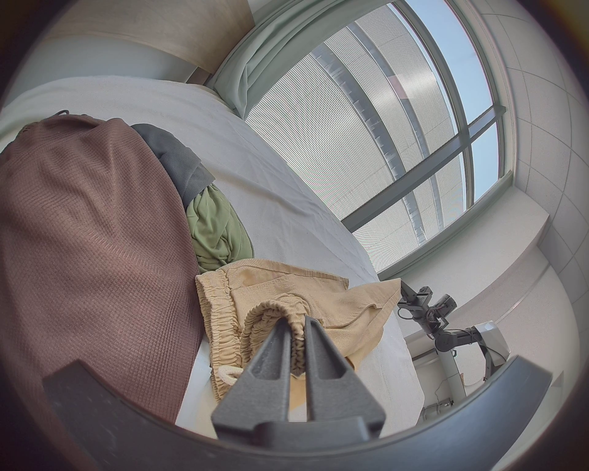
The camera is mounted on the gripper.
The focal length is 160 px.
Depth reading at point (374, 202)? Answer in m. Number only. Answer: 1.40
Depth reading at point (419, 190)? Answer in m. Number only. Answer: 1.26
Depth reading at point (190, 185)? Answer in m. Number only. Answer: 0.16
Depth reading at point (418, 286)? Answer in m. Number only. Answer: 1.63
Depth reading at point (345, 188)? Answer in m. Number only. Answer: 1.31
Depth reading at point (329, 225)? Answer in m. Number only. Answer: 0.88
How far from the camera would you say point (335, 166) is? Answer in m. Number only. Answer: 1.17
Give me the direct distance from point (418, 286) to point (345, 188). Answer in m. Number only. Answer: 1.56
